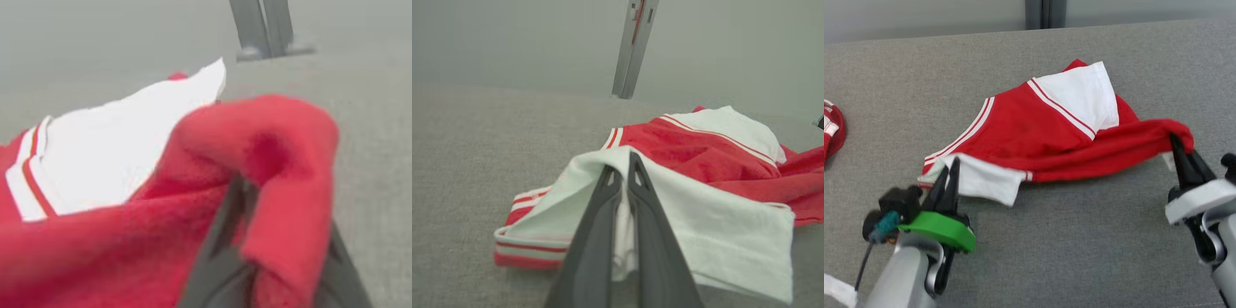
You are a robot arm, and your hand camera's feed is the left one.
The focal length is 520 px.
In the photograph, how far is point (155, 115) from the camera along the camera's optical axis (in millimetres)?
268

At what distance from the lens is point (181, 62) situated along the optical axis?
734mm

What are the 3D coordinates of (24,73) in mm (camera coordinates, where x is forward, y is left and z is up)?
(815, 276, 124)

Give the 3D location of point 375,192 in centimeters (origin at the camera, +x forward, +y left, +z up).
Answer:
(23.2, -7.8, -1.8)

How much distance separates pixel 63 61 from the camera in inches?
30.91

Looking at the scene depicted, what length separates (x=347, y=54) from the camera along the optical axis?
0.353 meters

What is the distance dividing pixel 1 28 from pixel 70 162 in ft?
1.965

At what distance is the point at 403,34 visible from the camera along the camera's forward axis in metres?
0.628

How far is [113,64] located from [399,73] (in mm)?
522

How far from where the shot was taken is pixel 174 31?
2.325 feet

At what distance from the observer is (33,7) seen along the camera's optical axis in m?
0.738

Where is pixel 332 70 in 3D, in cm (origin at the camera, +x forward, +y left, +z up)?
(33.9, -8.5, 5.6)

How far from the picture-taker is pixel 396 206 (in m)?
0.221

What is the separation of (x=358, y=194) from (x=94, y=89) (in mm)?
239

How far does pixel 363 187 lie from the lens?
23.6 cm
